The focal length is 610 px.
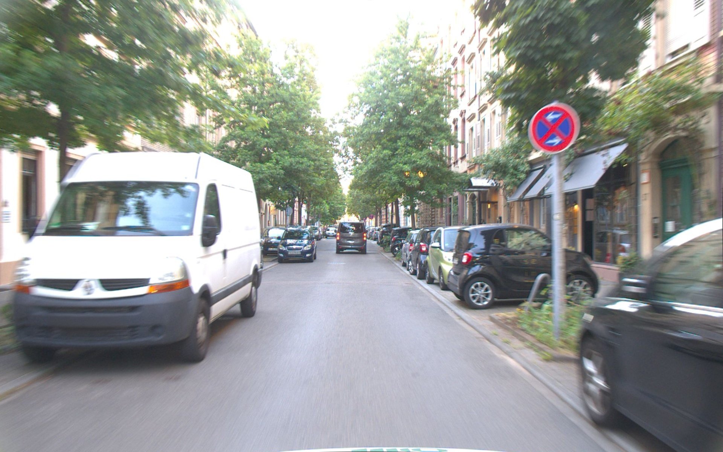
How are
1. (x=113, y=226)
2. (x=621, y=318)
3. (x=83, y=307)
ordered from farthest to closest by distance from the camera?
(x=113, y=226)
(x=83, y=307)
(x=621, y=318)

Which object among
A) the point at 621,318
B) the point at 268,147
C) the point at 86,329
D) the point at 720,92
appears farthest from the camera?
the point at 268,147

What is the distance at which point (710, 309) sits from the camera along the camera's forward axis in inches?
137

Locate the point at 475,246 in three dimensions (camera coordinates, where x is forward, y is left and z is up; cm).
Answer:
(1164, -207, -44)

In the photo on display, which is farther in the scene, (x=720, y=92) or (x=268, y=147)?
(x=268, y=147)

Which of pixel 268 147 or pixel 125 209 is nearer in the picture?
pixel 125 209

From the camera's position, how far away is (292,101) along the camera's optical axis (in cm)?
2881

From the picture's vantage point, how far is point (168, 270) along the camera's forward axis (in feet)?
21.4

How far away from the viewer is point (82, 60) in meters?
9.69

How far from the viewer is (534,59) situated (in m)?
7.94

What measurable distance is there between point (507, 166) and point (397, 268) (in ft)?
18.6

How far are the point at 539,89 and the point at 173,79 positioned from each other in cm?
541

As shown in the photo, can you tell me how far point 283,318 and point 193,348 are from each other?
384cm

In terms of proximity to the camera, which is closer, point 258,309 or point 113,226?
point 113,226

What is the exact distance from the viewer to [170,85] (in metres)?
9.03

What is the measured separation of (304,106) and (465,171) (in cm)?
1187

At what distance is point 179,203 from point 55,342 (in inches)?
103

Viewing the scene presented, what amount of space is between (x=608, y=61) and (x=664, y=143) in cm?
608

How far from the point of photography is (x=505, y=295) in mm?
11494

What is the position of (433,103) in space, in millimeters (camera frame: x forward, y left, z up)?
(27024, -2960, 5060)

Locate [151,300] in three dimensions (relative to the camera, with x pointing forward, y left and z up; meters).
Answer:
(6.23, 2.22, -0.76)

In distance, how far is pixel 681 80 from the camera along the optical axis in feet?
35.2

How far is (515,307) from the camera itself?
11519mm
